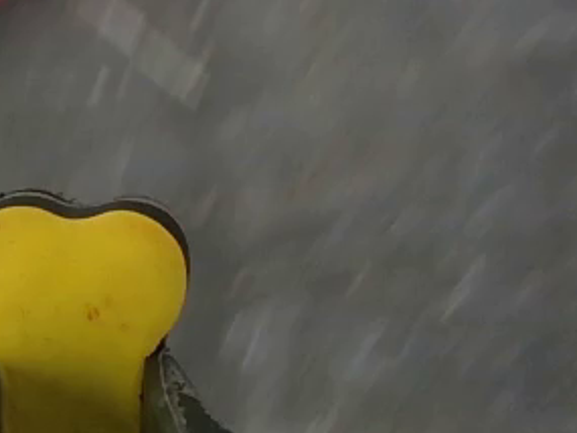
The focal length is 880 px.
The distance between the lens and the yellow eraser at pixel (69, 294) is 0.132 meters.
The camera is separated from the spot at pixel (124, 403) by 0.137 meters.
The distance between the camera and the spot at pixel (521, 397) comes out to 0.237 meters.
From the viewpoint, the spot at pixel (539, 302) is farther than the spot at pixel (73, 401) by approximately 0.108 meters.
